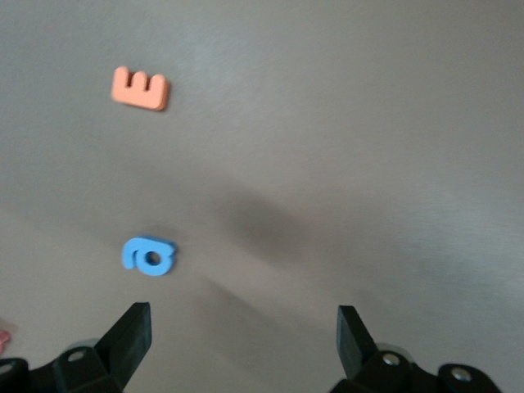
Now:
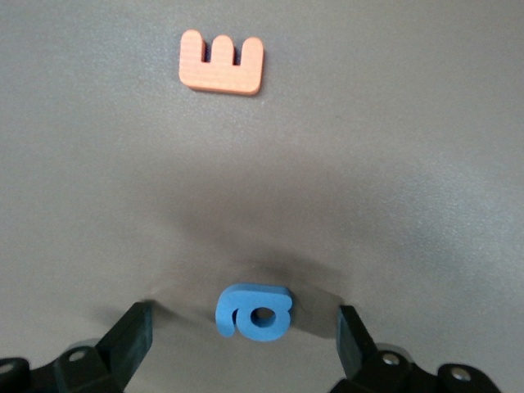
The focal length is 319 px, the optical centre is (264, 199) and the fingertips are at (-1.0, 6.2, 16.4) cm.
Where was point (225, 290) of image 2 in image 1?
[131, 238]
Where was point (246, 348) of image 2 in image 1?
[139, 278]
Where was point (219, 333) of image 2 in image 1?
[123, 266]
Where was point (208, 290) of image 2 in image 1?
[120, 234]
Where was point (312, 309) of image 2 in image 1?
[190, 259]
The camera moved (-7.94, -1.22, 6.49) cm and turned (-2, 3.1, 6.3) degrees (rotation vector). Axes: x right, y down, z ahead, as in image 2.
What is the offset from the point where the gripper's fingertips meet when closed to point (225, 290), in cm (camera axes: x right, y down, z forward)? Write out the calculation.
In image 1: (131, 238)
Lens distortion: small
Without the rotation = (131, 238) rotated by (2, -3.1, -6.3) degrees = (116, 243)
Parallax in x = 116 − 225 = -109 px
Pixels from centre = 116 − 264 = -148 px
Depth = (focal length × move right − pixels from centre × move ahead) / parallax = (319 × (-7.94) − (-148) × 6.49) / (-109) = (-2532.86 − (-960.52)) / (-109) = -1572.34 / (-109) = 14.4 cm
Right of the camera = (x − centre x) × depth / focal length = (225 − 264) × 14.4 / 319 = -1.8 cm
Down from the camera = (y − centre y) × depth / focal length = (290 − 199) × 14.4 / 319 = 4.1 cm
From the fingertips = (right, down, depth) − fingertips = (-1.8, 4.1, 14.4) − (-1.0, 6.2, 16.4) = (-0.8, -2.1, -2.0) cm
Between the fingers? no
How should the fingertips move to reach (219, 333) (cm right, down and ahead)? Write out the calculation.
In image 1: (123, 266)
Lens distortion: small
Without the rotation = (123, 266) rotated by (2, -3.1, -6.3) degrees = (111, 272)
Parallax in x = 111 − 219 = -108 px
Pixels from centre = 111 − 264 = -153 px
Depth = (focal length × move right − pixels from centre × move ahead) / parallax = (319 × (-7.94) − (-153) × 6.49) / (-108) = (-2532.86 − (-992.97)) / (-108) = -1539.89 / (-108) = 14.3 cm
Right of the camera = (x − centre x) × depth / focal length = (219 − 264) × 14.3 / 319 = -2.0 cm
Down from the camera = (y − centre y) × depth / focal length = (333 − 199) × 14.3 / 319 = 6.0 cm
From the fingertips = (right, down, depth) − fingertips = (-2.0, 6.0, 14.3) − (-1.0, 6.2, 16.4) = (-1.0, -0.2, -2.1) cm
Between the fingers? yes
